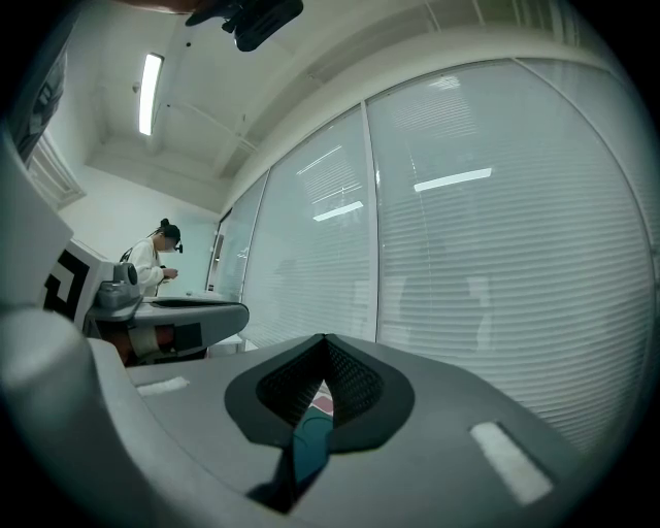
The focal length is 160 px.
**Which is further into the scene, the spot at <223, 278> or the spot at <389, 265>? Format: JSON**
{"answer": "spot at <223, 278>"}

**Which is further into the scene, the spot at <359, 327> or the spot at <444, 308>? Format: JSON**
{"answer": "spot at <359, 327>"}

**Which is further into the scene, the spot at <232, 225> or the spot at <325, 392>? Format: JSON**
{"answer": "spot at <232, 225>"}

